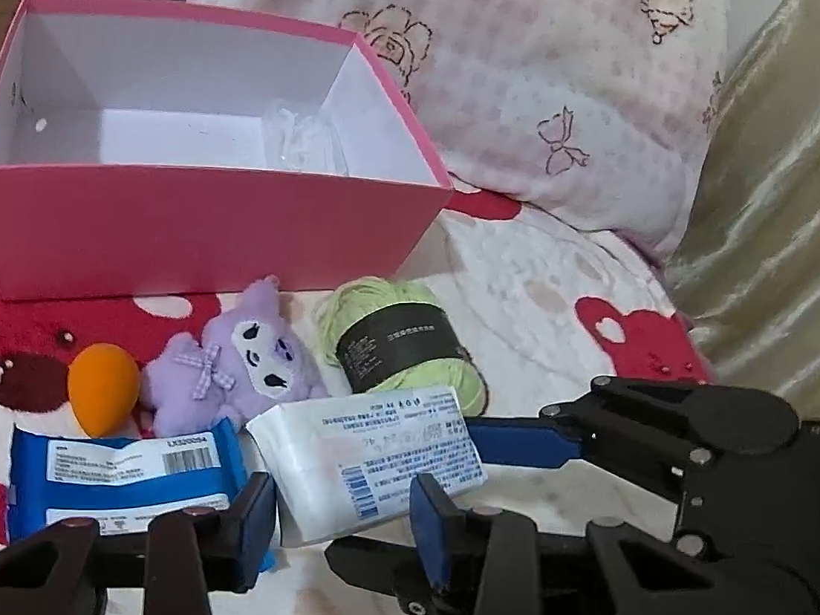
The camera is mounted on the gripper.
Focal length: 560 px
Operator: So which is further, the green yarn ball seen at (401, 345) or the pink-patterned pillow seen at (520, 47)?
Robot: the pink-patterned pillow
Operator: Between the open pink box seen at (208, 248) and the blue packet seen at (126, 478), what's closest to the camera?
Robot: the blue packet
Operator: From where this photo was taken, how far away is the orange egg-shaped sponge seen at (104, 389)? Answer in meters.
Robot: approx. 0.263 m
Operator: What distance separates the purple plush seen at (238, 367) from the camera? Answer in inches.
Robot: approx. 11.9 in
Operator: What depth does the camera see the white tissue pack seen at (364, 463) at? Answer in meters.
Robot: approx. 0.154 m
